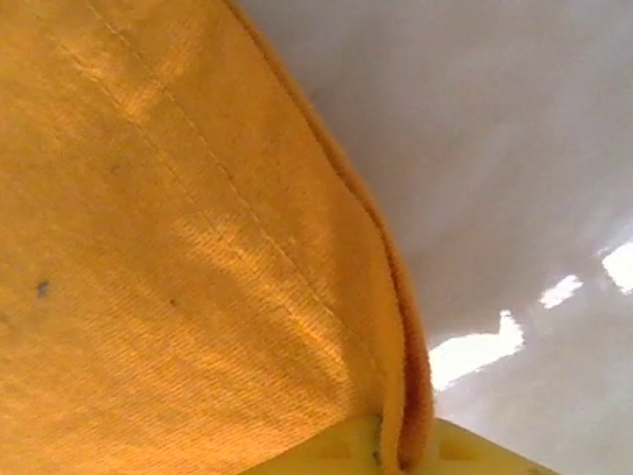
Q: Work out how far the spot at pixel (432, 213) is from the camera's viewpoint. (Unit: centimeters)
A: 10.3 cm
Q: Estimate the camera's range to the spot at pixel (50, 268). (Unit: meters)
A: 0.110 m
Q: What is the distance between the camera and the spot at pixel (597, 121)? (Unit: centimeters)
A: 9.4 cm
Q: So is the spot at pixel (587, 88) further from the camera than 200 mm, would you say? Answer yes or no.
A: no
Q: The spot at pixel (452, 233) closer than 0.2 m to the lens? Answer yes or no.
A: yes
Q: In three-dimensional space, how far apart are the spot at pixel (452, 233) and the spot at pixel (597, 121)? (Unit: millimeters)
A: 28 mm
